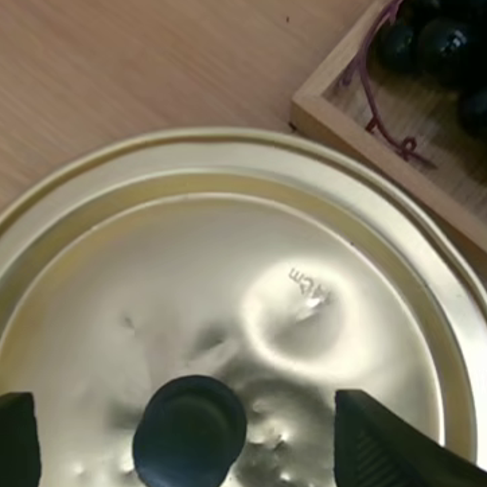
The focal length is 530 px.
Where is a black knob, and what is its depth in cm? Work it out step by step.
Pixel: (191, 437)
Endpoints: (142, 415), (234, 461)
Size in the image = sqrt((234 - 142)**2 + (461 - 415)**2) = 103 px
Real size ~ 2.5 cm
Distance from the camera = focal length * real size / size in the image = 530 * 2.5 / 103 = 12.9 cm
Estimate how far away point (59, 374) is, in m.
0.15
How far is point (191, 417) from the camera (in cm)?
11.9
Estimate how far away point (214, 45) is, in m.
0.23
